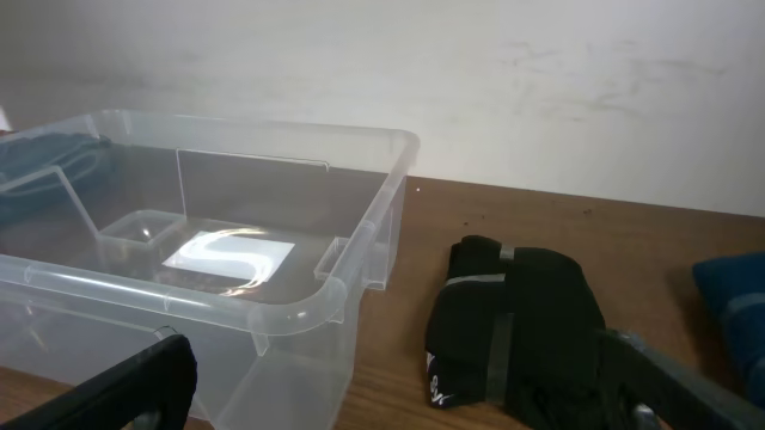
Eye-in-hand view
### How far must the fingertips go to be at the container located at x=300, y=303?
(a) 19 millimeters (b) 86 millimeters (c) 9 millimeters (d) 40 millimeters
(b) 86 millimeters

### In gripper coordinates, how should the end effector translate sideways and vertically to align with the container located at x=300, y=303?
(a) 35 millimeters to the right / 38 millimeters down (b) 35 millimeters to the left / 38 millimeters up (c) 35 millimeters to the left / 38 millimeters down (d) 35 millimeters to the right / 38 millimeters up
(c) 35 millimeters to the left / 38 millimeters down

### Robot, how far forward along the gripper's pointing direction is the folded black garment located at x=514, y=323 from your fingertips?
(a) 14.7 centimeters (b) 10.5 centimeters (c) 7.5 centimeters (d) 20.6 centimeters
(a) 14.7 centimeters

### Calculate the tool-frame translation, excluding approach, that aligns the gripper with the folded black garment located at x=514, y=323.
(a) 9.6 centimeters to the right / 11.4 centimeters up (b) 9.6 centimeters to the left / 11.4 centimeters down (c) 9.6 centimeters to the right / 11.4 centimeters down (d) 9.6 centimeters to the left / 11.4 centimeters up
(c) 9.6 centimeters to the right / 11.4 centimeters down

